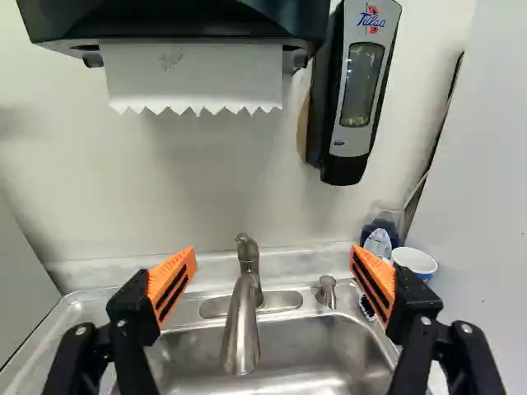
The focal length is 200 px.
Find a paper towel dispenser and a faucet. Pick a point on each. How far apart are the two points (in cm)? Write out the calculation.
Paper towel dispenser: at (70, 28), depth ≈ 16.5 cm
Faucet: at (240, 343), depth ≈ 24.0 cm
Difference in the image plane ≈ 36.0 cm
Depth difference = 24.0 − 16.5 = 7.5 cm
Total distance = √(difference in the image plane² + depth difference²) = √(36.0² + 7.5²) = 36.8 cm
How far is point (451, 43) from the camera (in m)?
0.373
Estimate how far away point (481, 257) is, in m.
0.336
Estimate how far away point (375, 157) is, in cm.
47.2
